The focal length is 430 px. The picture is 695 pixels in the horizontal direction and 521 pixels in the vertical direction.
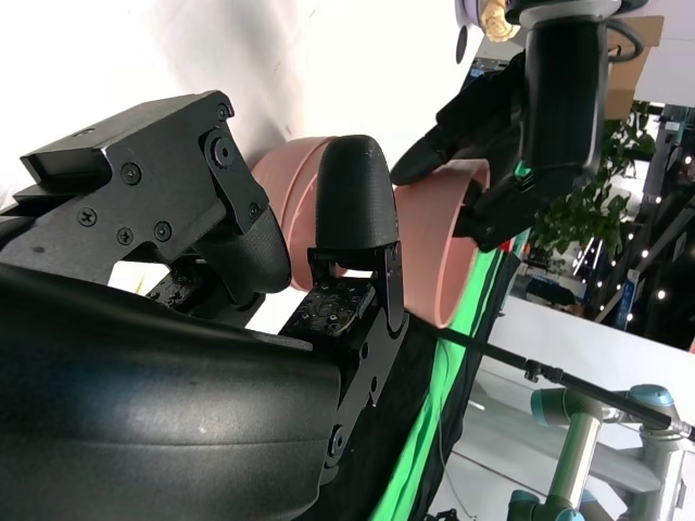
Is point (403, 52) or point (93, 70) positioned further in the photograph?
point (403, 52)

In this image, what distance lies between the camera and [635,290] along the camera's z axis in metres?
5.300

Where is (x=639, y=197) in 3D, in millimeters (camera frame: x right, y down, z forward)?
(3347, -771, 4914)

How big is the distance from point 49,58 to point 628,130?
13.494 ft

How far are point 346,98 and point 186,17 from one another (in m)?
0.211

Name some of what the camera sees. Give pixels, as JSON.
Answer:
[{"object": "bowl", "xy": [444, 262]}]

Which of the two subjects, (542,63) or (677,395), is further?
(677,395)

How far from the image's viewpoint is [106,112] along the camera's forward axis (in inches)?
8.28

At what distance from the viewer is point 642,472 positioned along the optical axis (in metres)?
1.443

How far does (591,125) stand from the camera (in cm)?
22.4

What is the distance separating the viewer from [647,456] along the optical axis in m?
1.473

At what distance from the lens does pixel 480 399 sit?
1746 millimetres

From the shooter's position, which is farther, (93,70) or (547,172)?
(547,172)

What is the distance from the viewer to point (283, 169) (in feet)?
0.950

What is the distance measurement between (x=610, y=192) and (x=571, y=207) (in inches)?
23.62

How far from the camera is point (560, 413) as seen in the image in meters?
1.349

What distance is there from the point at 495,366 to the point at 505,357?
4.668ft

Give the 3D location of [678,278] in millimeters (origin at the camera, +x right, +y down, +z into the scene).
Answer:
(3934, 179, 5079)
